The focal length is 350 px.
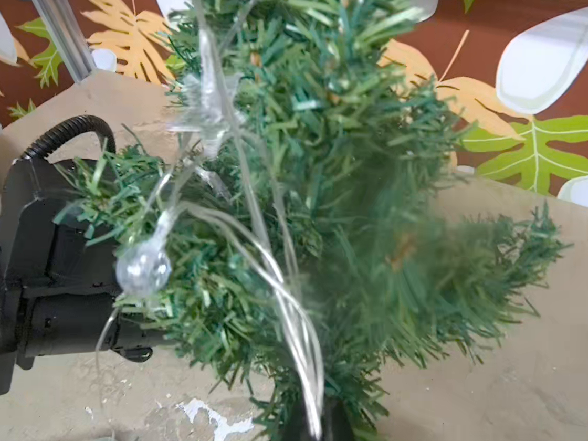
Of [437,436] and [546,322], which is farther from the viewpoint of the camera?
[546,322]

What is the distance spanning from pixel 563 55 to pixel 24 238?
0.490 meters

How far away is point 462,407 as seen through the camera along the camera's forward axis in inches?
11.88

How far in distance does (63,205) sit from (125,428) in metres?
0.210

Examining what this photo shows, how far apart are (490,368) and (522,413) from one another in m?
0.040

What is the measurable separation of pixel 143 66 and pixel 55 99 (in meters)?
0.161

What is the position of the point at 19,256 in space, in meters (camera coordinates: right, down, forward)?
(-0.142, 0.018, 0.193)

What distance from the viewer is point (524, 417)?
0.293 meters

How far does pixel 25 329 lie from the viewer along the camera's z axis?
0.224m

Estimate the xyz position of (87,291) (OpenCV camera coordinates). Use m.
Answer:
(-0.126, 0.040, 0.226)

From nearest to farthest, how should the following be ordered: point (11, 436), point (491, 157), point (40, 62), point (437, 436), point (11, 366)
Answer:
1. point (11, 366)
2. point (437, 436)
3. point (11, 436)
4. point (491, 157)
5. point (40, 62)

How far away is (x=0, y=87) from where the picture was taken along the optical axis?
642 millimetres

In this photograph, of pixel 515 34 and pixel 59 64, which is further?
pixel 59 64

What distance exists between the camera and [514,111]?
16.52 inches

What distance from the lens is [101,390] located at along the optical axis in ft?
1.101

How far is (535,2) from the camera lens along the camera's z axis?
343 millimetres

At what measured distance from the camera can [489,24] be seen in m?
0.375
